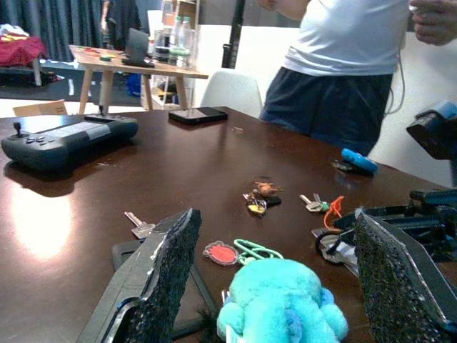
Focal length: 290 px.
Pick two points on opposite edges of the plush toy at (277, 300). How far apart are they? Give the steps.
Real span ≈ 7.9 cm
Edge pixels: (226, 300), (333, 300)
Span in pixels = 333 - 226 = 107 px
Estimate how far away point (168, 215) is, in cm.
33.0
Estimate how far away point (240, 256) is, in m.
0.280
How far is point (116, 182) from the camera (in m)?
0.379
